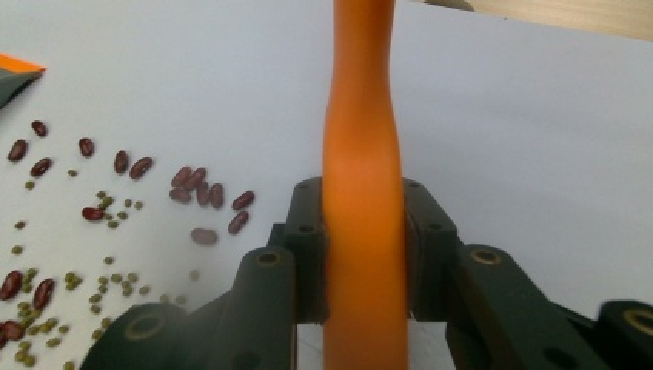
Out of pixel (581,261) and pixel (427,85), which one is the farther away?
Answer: pixel (427,85)
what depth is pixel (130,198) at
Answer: approx. 21.0 cm
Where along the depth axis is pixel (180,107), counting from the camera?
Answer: approx. 24.1 cm
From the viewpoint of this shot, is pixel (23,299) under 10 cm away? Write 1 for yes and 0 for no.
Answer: 0
